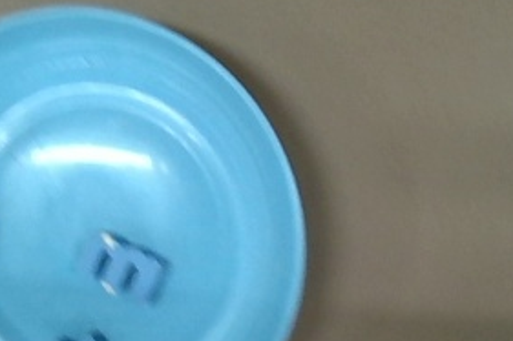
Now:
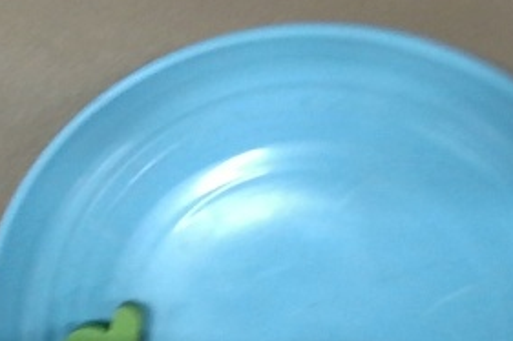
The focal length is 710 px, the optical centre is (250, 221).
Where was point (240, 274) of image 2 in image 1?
[48, 175]
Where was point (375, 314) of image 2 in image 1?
[134, 203]
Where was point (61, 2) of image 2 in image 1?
out of view
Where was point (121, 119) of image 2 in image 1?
out of view
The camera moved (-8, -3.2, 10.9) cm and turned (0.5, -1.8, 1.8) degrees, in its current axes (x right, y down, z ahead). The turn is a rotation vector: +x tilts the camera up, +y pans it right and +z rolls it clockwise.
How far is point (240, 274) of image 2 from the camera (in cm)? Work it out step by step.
Same point in image 1: (48, 175)
Lens distortion: small
With the camera's turn undone = (48, 175) rotated by (-0.5, 1.8, -1.8) degrees = (71, 188)
Shift in x = 71 - 240 = -169 px
Pixels from centre = 71 - 250 = -179 px
Depth = (focal length * move right - pixels from centre * move ahead) / shift = (710 * (-8) - (-179) * 10.9) / (-169) = (-5680 - (-1951.1)) / (-169) = -3728.9 / (-169) = 22.1 cm
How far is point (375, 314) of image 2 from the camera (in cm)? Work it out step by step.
Same point in image 1: (134, 203)
Lens distortion: small
With the camera's turn undone = (134, 203) rotated by (-0.5, 1.8, -1.8) degrees = (156, 213)
Shift in x = 156 - 375 = -219 px
Pixels from centre = 156 - 250 = -94 px
Depth = (focal length * move right - pixels from centre * move ahead) / shift = (710 * (-8) - (-94) * 10.9) / (-219) = (-5680 - (-1024.6)) / (-219) = -4655.4 / (-219) = 21.3 cm
